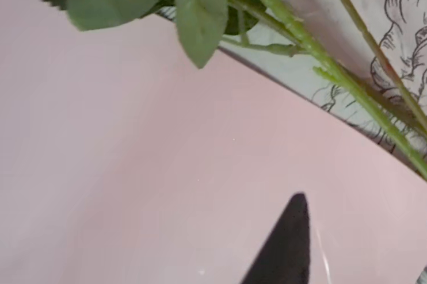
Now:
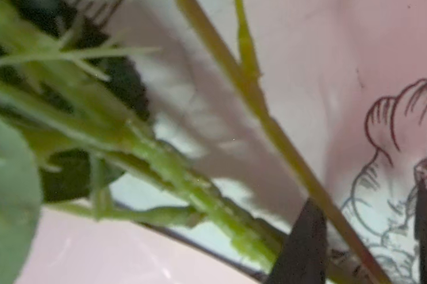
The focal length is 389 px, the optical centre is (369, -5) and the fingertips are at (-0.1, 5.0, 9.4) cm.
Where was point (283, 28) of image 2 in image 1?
out of view
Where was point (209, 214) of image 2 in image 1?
[303, 46]
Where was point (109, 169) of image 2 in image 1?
[248, 19]
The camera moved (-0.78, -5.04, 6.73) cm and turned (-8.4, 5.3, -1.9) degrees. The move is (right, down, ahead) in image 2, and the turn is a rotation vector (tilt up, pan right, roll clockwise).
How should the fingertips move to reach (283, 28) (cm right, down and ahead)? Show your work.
Match in image 1: out of view, so can't triangulate
Depth by eye ≈ 9.2 cm
Right of the camera = (x − centre x) × depth / focal length = (283 − 369) × 9.2 / 389 = -2.0 cm
Down from the camera = (y − centre y) × depth / focal length = (28 − (-5)) × 9.2 / 389 = 0.8 cm
Offset = (right, down, depth) − fingertips = (-2.0, 0.8, 9.2) − (-0.1, 5.0, 9.4) = (-1.9, -4.2, -0.2) cm
If I closed now, would that point be between the fingertips? no
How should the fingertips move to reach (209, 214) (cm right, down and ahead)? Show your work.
Match in image 1: (303, 46)
Lens distortion: small
Corrected for the turn = (303, 46) rotated by (8.4, -5.3, 1.9) degrees = (265, -14)
Parallax in y = -14 − 214 = -228 px
Pixels from centre = -14 − (-5) = -9 px
Depth = (focal length × move down − pixels from centre × move ahead) / parallax = (389 × (-5.04) − (-9) × 6.73) / (-228) = (-1960.56 − (-60.57)) / (-228) = -1899.99 / (-228) = 8.3 cm
Right of the camera ≈ -3.4 cm
Down from the camera ≈ 4.4 cm
Offset = (right, down, depth) − fingertips = (-3.4, 4.4, 8.3) − (-0.1, 5.0, 9.4) = (-3.3, -0.6, -1.1) cm
If I closed now, would that point be between the fingertips? maybe
